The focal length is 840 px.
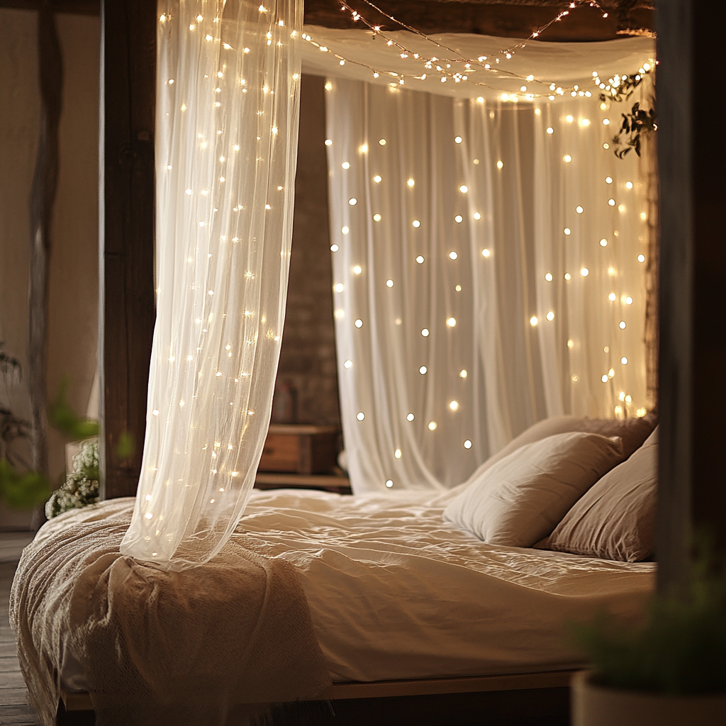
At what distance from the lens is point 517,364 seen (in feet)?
13.5

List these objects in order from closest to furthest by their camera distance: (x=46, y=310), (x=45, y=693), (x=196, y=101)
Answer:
(x=45, y=693)
(x=196, y=101)
(x=46, y=310)

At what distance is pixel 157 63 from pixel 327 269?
3.48m

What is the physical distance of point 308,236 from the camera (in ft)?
21.0

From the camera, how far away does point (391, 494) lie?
12.7 ft

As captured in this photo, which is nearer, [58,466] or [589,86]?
[589,86]

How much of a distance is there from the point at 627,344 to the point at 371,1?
6.35 ft

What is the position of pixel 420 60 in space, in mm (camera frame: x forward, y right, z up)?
(3402, 230, 1218)

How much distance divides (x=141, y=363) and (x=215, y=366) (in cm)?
123

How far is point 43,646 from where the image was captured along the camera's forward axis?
2.07 metres

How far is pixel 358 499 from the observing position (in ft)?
11.9

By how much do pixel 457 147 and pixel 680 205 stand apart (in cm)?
305

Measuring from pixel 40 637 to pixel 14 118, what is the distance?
4.45 metres

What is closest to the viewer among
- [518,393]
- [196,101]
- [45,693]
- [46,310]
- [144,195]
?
[45,693]

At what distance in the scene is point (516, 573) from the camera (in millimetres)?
2328

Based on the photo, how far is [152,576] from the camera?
2045 mm

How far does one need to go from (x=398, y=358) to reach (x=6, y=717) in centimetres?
235

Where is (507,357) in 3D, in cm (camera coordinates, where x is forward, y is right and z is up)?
(414, 71, 3)

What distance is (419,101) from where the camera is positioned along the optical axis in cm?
420

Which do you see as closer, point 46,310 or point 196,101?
point 196,101

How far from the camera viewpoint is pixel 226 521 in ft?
7.32

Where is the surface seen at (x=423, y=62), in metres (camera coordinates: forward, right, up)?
(3.41, 0.24, 1.21)

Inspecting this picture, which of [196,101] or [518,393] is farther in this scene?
[518,393]
